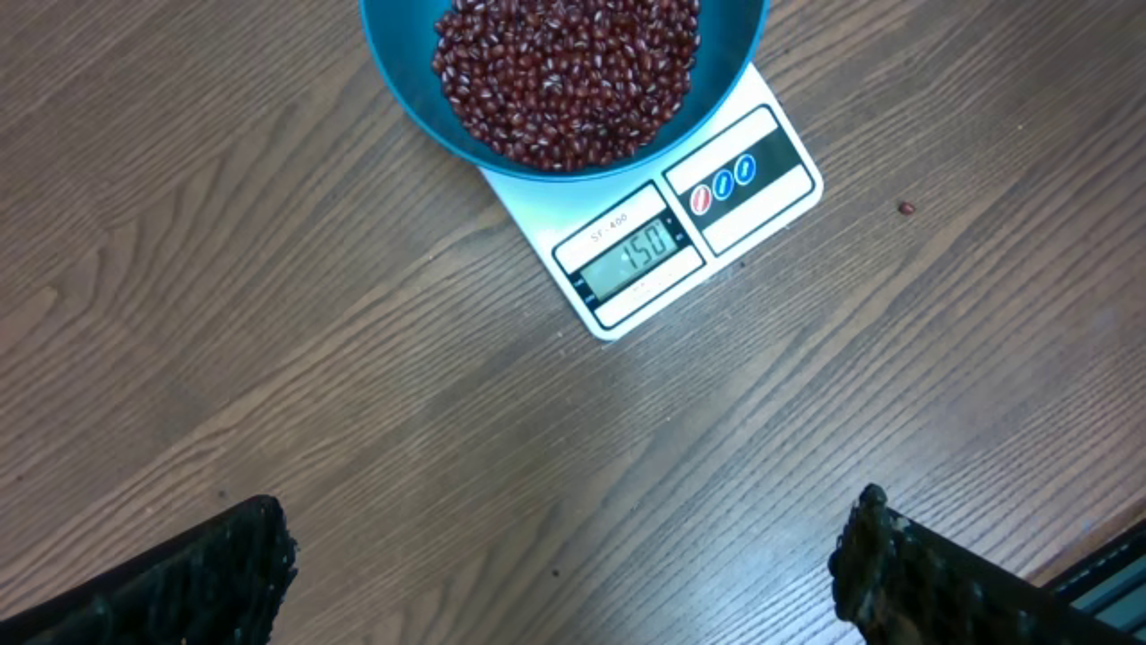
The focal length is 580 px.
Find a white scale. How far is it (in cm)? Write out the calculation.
Position in the image: (634, 233)
Opposite edges: (541, 260), (778, 105)
Apparent size = √((778 − 541)² + (260 − 105)²) = 283 px
True size ≈ 15.4 cm
Depth = focal length × true size ÷ apparent size = 580 × 15.4 ÷ 283 = 31.6 cm
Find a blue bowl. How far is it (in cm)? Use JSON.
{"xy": [391, 38], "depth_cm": 25.3}
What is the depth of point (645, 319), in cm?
32.7
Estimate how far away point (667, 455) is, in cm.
34.3
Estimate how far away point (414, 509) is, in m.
0.35
